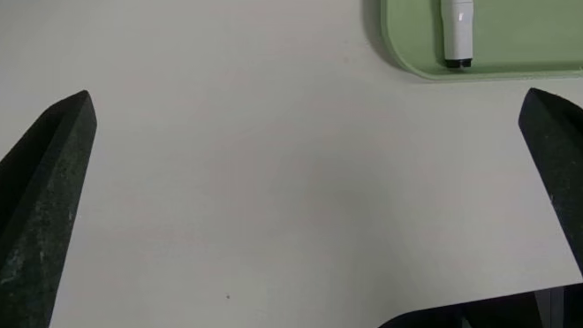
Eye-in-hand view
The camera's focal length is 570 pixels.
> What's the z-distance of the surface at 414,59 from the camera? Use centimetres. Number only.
33.1
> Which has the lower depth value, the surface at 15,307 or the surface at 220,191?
surface at 15,307
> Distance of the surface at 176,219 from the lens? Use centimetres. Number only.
30.9
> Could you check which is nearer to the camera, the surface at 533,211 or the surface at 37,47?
surface at 37,47
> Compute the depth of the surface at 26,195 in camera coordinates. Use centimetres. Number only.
8.8
